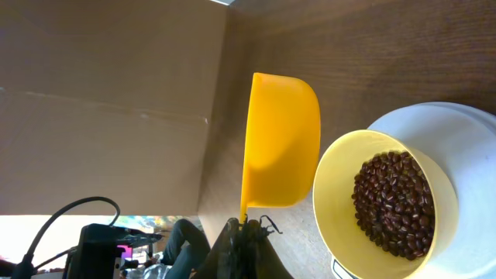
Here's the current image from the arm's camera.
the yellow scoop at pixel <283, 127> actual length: 2.2 inches
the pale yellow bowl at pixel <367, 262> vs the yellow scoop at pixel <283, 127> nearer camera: the yellow scoop
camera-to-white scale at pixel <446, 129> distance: 7.5 inches
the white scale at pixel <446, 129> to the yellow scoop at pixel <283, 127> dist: 6.6 inches
